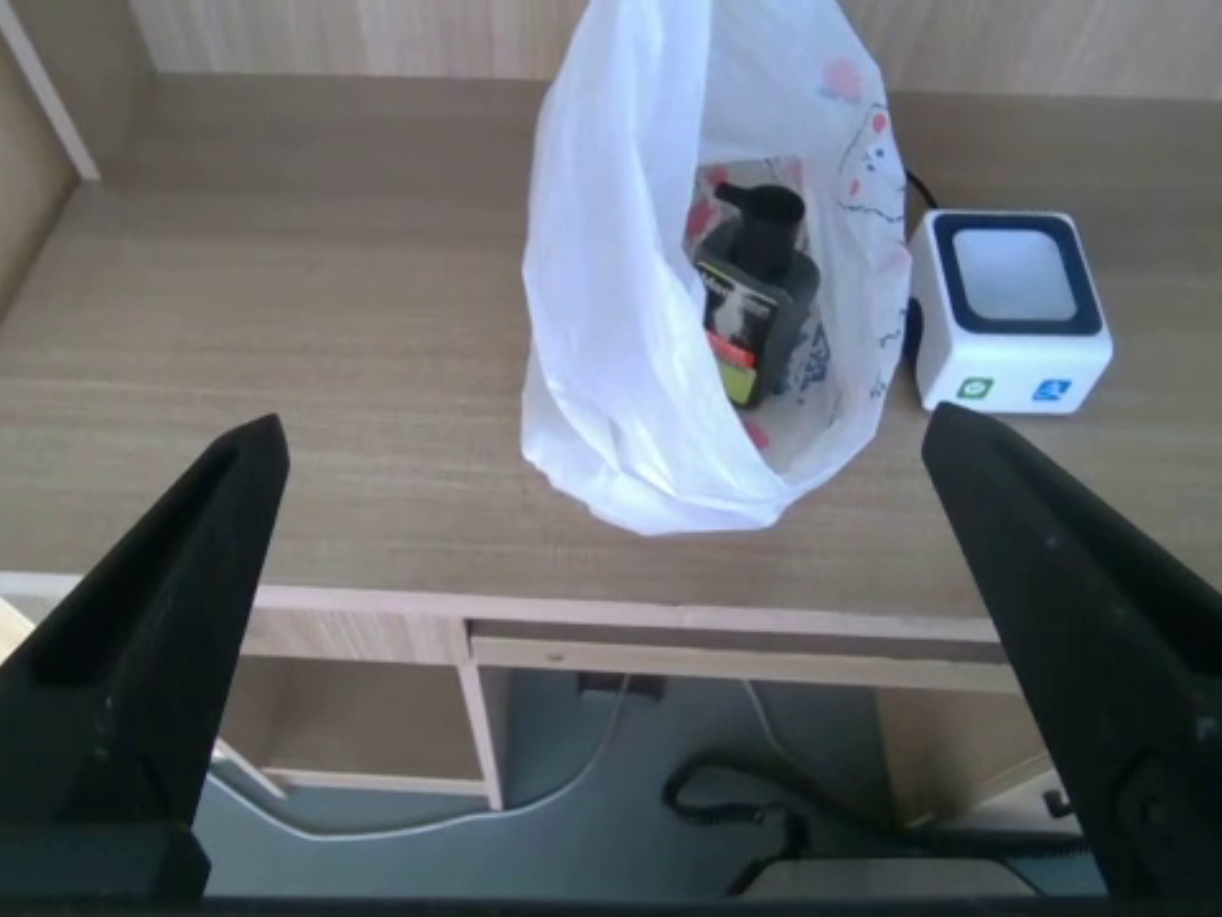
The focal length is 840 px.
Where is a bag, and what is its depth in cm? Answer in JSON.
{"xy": [630, 434], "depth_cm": 38.2}
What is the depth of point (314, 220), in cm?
58.1
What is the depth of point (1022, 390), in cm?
47.4
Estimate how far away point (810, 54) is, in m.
0.49
